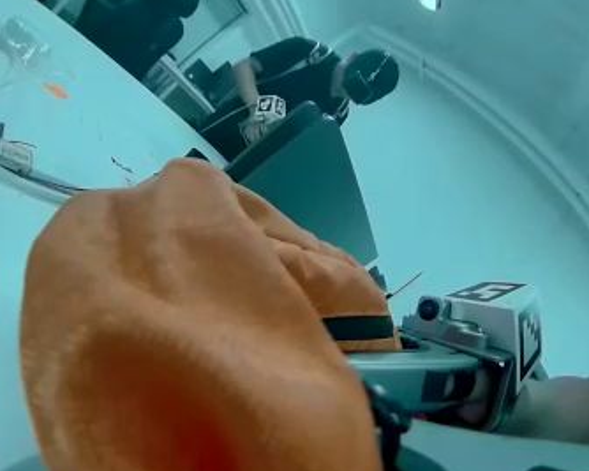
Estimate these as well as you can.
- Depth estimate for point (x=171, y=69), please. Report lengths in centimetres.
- 210 cm
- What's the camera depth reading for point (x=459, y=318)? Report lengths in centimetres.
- 19 cm
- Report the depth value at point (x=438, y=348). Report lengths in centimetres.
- 17 cm
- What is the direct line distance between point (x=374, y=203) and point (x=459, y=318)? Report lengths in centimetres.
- 224 cm
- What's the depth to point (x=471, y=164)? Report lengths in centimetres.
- 217 cm
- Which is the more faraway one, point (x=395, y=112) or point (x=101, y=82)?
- point (x=395, y=112)
